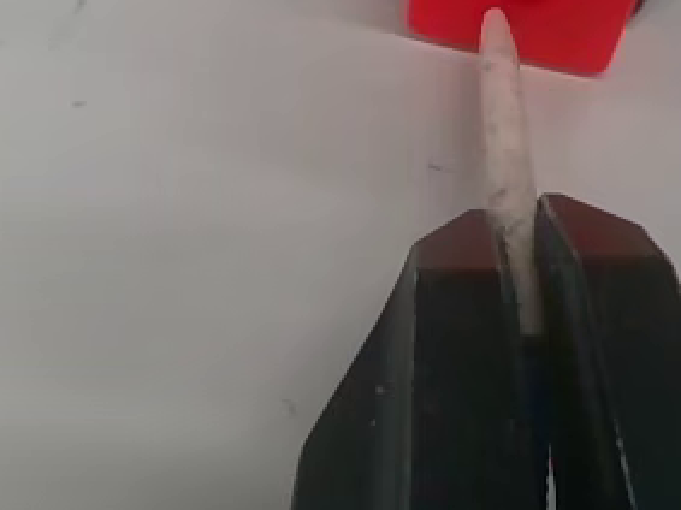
the surface at 650,297 vs the surface at 205,39 farther:
The surface at 205,39.
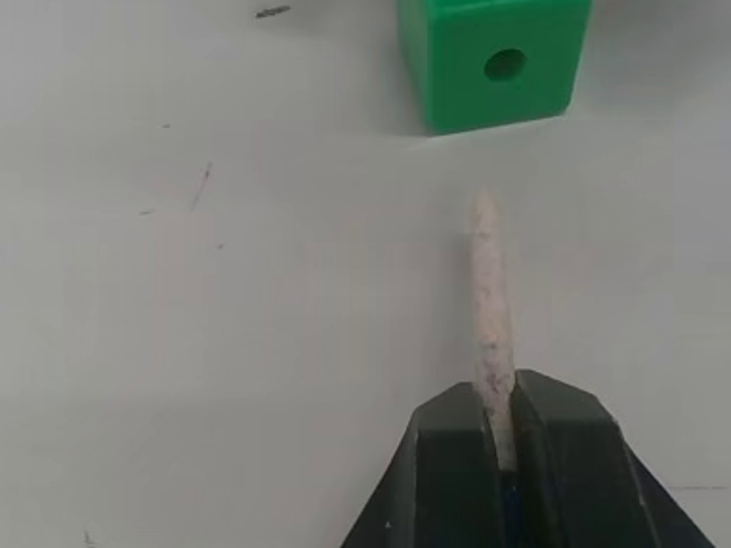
the surface at 594,531 vs the surface at 350,251 farther:
The surface at 350,251.
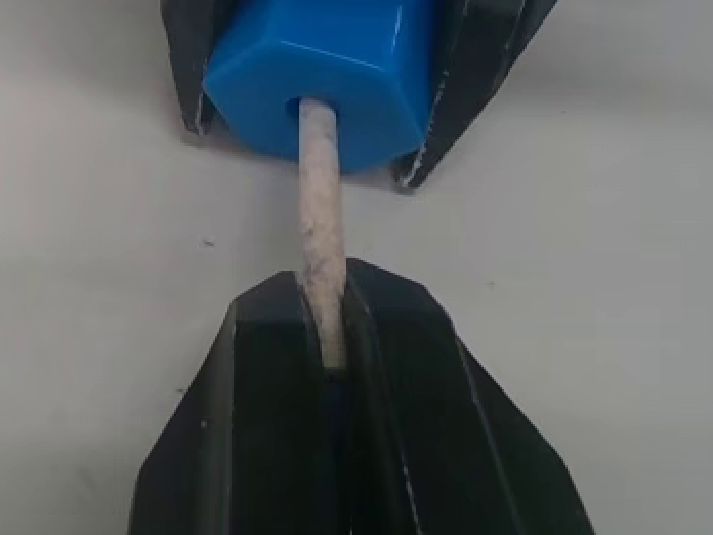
the surface at 82,355 vs the surface at 449,378 farther:
The surface at 82,355.
